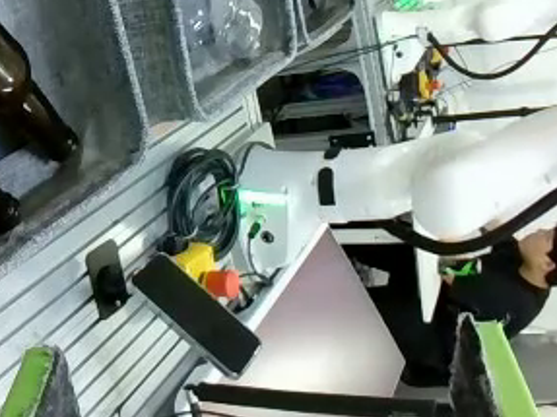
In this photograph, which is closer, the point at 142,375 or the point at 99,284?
the point at 99,284

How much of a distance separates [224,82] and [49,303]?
29.7 centimetres

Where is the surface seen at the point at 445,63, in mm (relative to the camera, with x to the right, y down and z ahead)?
(617, -514, 2484)

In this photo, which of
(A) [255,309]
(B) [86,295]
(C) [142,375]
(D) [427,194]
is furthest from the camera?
(A) [255,309]

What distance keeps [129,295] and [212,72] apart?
0.973 feet

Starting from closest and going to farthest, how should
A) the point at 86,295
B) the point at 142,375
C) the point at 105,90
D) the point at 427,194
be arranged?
the point at 105,90
the point at 86,295
the point at 142,375
the point at 427,194

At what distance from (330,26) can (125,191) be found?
357mm

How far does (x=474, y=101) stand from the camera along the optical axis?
331.2 cm

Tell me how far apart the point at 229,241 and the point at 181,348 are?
175mm

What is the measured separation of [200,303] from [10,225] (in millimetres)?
377

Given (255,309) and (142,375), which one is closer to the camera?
(142,375)

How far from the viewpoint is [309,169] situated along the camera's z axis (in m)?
1.07

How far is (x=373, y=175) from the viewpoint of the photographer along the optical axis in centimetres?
103.7

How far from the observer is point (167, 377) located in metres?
0.93

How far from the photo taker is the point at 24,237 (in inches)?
16.07

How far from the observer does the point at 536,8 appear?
2.31 m

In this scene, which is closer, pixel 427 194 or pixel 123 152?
pixel 123 152

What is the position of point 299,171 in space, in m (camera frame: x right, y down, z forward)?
(0.034, -0.056, 1.078)

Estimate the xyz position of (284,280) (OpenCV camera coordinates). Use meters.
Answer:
(0.011, 0.116, 1.142)

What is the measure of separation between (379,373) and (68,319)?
923mm

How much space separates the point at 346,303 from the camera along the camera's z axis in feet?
4.44

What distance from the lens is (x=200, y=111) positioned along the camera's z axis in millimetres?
556

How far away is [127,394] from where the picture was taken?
0.85 meters
